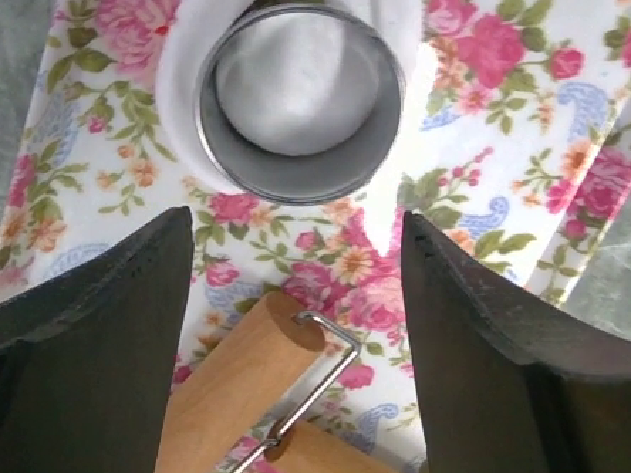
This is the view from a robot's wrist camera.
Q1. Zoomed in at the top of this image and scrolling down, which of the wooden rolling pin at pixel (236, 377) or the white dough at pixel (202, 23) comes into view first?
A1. the white dough

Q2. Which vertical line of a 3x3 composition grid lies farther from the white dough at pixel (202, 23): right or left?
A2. right

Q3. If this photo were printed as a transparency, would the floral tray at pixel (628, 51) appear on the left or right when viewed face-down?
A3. left

